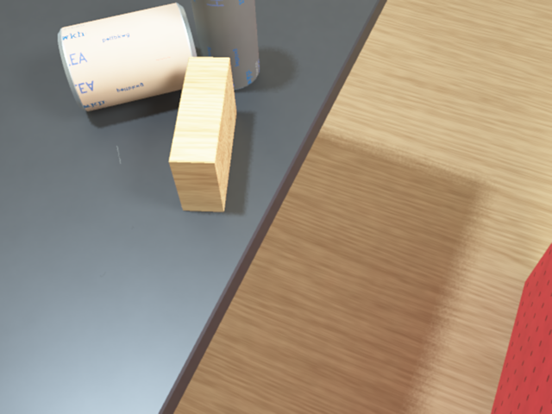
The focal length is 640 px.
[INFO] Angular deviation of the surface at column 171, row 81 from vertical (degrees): 6
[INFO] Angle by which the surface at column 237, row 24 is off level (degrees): 90
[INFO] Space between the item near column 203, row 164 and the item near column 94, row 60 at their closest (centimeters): 1.1
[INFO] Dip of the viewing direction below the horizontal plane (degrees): 57
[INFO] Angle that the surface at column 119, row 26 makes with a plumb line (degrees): 90
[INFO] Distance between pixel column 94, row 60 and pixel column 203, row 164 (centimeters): 14.7
